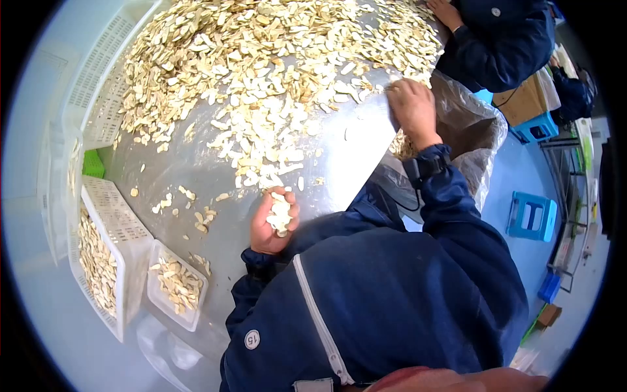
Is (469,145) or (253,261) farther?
(469,145)

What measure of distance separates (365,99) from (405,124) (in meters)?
0.102

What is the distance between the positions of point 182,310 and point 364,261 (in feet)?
1.922

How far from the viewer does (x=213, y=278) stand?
0.445 meters

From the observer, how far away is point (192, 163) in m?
0.432

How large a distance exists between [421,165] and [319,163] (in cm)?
21.6

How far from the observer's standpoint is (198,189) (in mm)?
434

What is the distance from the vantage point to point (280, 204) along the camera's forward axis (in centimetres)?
37.7

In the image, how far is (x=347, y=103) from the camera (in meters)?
0.407

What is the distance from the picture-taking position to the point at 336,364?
0.130 m

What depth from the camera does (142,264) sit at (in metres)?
0.400

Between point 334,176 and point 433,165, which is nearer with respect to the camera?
point 433,165

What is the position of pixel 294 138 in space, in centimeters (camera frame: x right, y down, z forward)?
(-3.0, -10.8, 41.9)

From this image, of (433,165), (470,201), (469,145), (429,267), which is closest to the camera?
(429,267)

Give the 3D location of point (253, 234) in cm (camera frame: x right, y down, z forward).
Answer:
(-10.6, 8.8, 37.6)

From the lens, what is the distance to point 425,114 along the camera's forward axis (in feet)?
1.142

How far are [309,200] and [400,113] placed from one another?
0.272 m

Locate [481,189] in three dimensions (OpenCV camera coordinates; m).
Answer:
(0.514, 0.001, 0.429)

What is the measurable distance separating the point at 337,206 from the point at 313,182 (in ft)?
0.230

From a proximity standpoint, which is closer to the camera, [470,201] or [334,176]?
[470,201]

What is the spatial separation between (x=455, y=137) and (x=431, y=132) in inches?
22.42

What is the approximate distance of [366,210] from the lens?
0.415m

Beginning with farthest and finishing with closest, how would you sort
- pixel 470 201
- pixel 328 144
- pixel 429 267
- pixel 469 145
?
1. pixel 469 145
2. pixel 328 144
3. pixel 470 201
4. pixel 429 267
